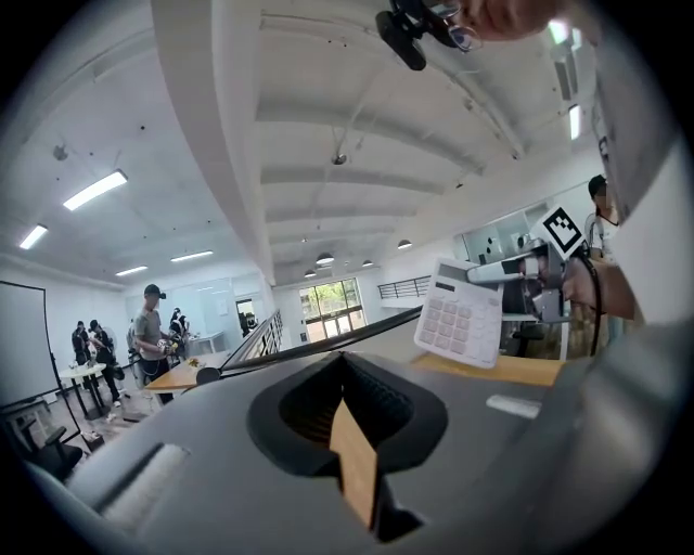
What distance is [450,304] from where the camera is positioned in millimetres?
207

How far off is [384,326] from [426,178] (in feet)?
17.31

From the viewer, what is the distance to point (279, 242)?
5.95 m

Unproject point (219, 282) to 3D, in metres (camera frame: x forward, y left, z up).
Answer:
(4.506, 3.966, -0.211)

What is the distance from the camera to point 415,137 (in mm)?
2546

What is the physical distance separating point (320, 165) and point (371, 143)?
1.18 metres

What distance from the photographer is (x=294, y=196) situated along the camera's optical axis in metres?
4.04

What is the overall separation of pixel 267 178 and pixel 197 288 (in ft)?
13.17

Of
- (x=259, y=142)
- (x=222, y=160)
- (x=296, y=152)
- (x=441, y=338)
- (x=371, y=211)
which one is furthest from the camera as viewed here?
(x=371, y=211)

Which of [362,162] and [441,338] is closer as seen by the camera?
[441,338]

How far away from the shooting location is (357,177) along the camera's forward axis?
148.43 inches

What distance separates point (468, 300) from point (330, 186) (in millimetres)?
4552

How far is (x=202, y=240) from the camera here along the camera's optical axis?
13.040 ft

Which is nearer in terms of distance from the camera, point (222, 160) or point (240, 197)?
point (222, 160)

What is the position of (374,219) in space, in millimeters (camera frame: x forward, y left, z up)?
(6350, -1258, 2286)

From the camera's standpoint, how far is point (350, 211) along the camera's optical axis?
5404mm

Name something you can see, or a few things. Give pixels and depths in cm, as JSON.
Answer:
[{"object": "calculator", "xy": [461, 315], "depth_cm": 19.4}]

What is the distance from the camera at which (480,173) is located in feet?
13.35
